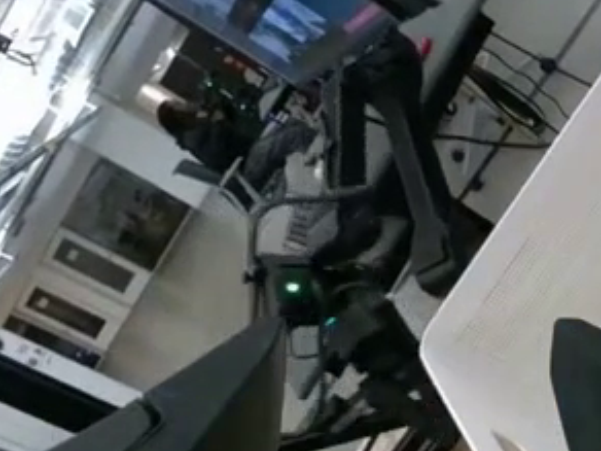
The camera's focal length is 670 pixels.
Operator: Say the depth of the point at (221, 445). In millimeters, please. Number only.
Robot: 74
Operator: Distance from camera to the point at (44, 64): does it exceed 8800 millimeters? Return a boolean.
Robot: false
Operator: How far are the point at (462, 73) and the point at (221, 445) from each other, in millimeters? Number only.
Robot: 1177
